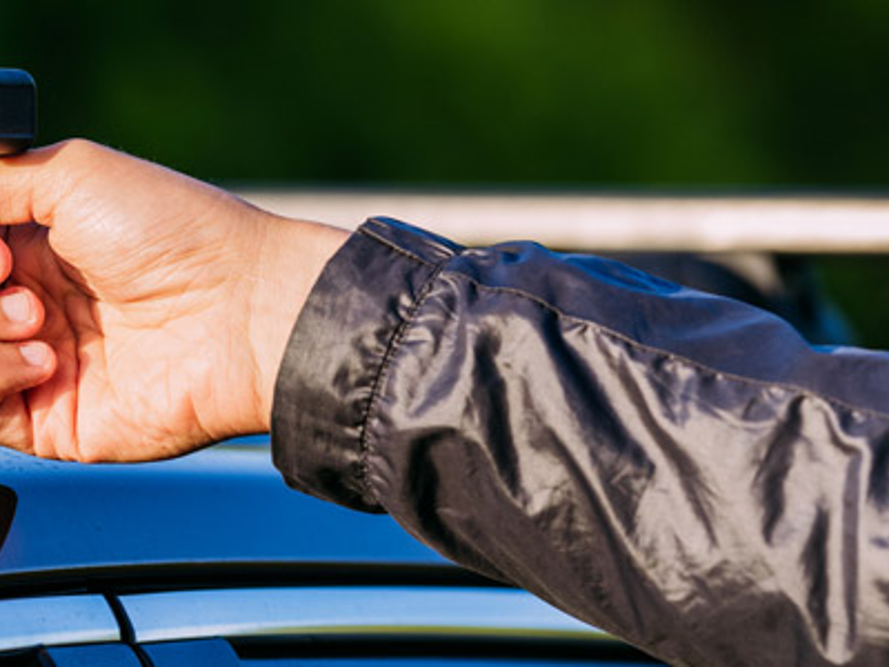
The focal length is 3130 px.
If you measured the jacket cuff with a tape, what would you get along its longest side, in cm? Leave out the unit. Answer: 8.5
